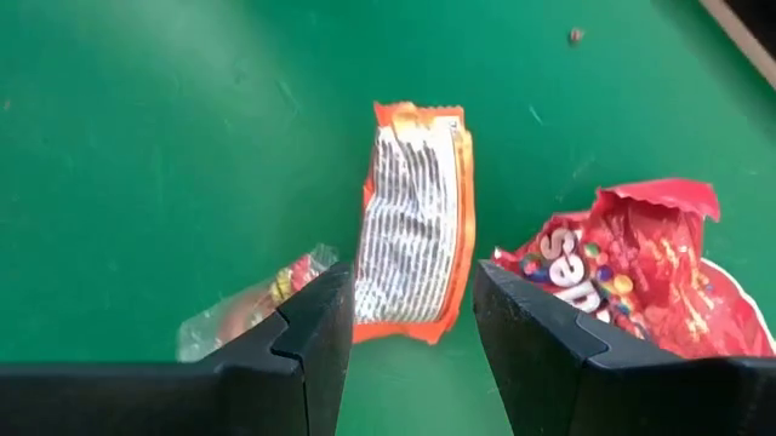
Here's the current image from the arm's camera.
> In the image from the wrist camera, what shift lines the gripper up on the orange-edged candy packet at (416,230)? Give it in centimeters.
Left 0.1 cm, up 0.8 cm.
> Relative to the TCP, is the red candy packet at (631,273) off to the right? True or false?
True.
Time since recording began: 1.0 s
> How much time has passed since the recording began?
1.0 s has passed since the recording began.
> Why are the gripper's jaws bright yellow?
The gripper's jaws are actually black, not bright yellow.
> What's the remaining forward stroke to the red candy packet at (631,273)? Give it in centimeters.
1.1 cm.
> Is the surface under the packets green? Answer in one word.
Yes
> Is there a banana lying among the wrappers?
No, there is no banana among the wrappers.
